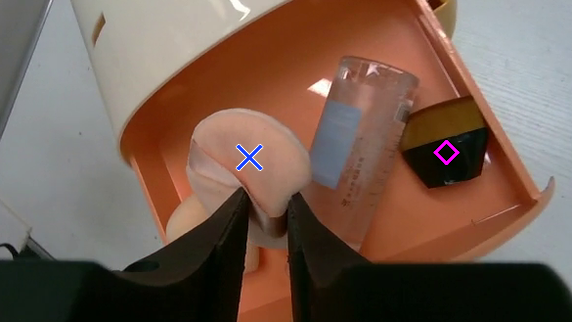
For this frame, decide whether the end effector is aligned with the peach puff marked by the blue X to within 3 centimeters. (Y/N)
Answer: Y
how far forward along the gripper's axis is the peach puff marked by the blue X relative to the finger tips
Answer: about 0.8 centimeters
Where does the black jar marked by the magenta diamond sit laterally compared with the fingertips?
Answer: right by 8.3 centimeters
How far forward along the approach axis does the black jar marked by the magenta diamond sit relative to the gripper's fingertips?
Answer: about 3.3 centimeters
